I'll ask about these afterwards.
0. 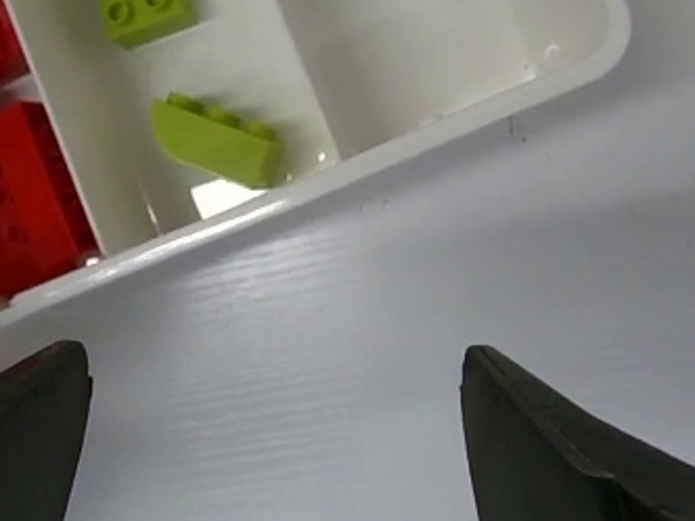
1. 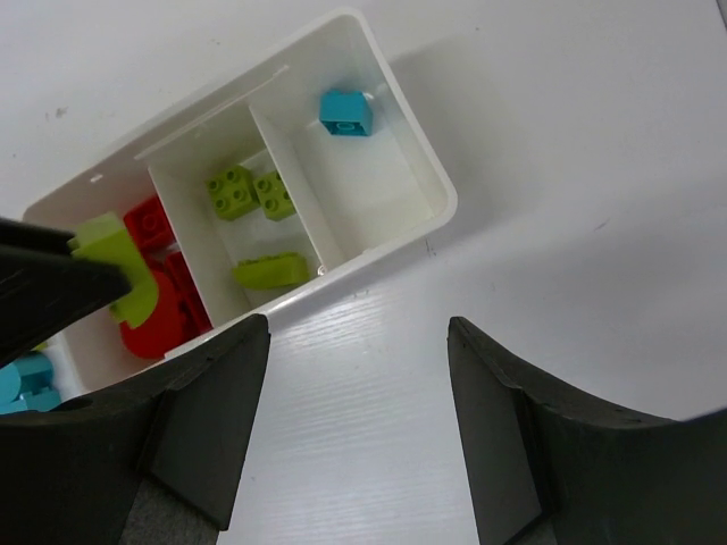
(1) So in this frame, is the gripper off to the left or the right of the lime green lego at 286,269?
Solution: right
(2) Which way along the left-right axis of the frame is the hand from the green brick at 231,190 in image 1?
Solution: right
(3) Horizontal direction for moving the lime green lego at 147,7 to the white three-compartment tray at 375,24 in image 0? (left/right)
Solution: right
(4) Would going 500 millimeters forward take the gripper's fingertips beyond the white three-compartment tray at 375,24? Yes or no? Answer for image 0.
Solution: yes
